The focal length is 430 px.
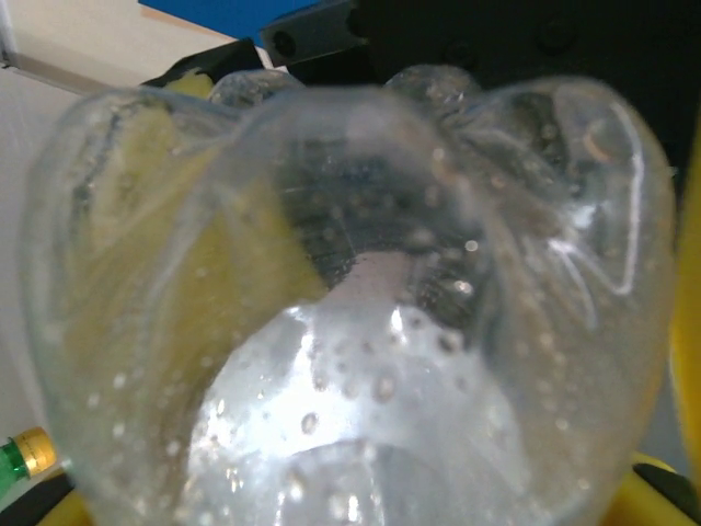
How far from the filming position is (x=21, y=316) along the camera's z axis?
38.1cm

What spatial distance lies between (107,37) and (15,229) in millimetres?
378

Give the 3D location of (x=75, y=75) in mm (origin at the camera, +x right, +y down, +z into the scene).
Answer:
(-456, -310, 704)

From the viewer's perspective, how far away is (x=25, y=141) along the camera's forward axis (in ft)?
1.765

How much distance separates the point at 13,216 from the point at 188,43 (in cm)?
35.6

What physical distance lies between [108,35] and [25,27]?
0.464 ft

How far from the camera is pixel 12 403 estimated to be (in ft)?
1.084

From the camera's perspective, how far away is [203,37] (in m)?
0.631

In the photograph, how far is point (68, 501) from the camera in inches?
2.22

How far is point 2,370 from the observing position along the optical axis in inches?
13.58

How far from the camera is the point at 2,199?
0.464 metres

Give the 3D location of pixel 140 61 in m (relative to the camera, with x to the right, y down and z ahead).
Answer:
(-0.332, -0.316, 0.673)

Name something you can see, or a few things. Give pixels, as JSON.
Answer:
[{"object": "clear plastic bottle", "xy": [362, 329]}]

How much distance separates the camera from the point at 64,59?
0.694m
